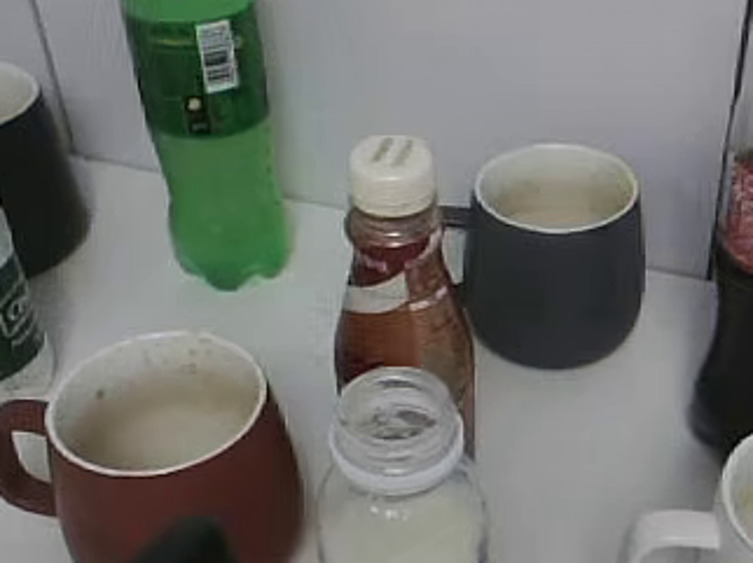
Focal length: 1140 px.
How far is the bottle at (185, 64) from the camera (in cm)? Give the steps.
Actual size ≈ 5.6 cm
Edges: (136, 73), (263, 52)
Size in the image = √((263 - 136)² + (73 - 52)²) = 129 px
Distance from the camera = focal length · actual size / size in the image = 1140 · 5.6 / 129 = 49.5 cm
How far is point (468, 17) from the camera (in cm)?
56.1
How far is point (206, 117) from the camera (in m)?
0.526
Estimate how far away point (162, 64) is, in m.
0.507
